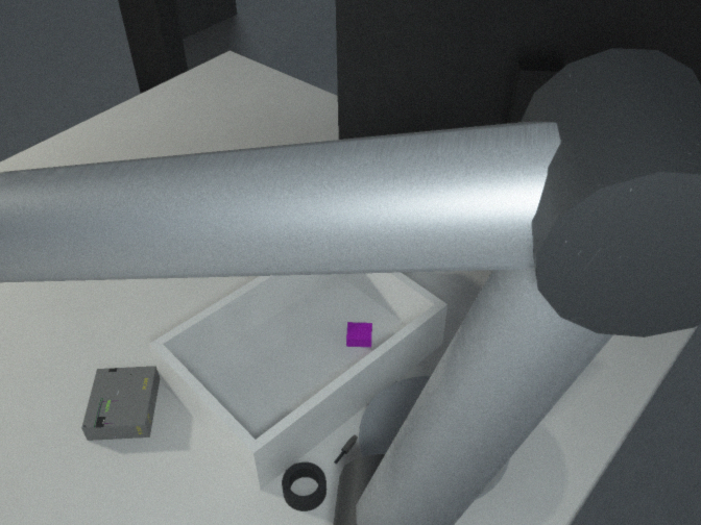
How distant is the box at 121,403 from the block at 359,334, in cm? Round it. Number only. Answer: 30
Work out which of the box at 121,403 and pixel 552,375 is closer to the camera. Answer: pixel 552,375
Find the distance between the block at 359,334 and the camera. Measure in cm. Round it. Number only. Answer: 88
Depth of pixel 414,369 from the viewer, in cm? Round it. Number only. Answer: 87
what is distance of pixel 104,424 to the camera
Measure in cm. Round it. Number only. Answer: 78
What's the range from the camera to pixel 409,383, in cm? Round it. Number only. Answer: 82
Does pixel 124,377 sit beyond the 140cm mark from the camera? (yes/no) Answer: no
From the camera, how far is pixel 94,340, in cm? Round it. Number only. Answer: 90
